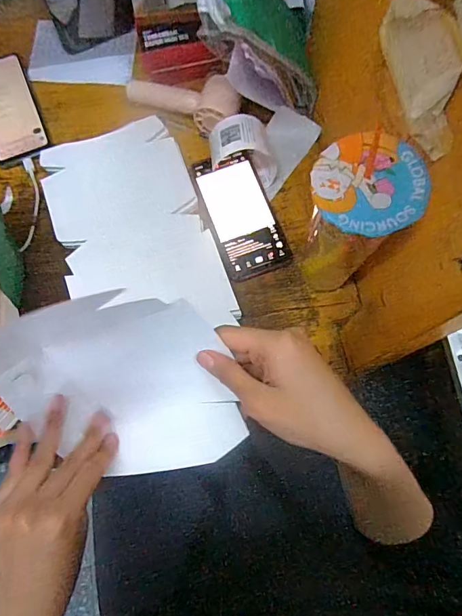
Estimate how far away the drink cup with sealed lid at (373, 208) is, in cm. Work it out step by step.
Edge pixels: (340, 138), (339, 288)
Actual size across the line of sight ≈ 14.8 cm
Size in the image = √((340 − 339)² + (288 − 138)²) = 150 px
Focal length ≈ 420 px
Distance = focal length × actual size / size in the image = 420 × 14.8 / 150 = 41.4 cm
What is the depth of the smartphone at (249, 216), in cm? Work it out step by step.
Edge pixels: (223, 160), (268, 271)
Actual size across the line of sight ≈ 14.7 cm
Size in the image = √((268 − 223)² + (271 − 160)²) = 120 px
Distance = focal length × actual size / size in the image = 420 × 14.7 / 120 = 51.5 cm
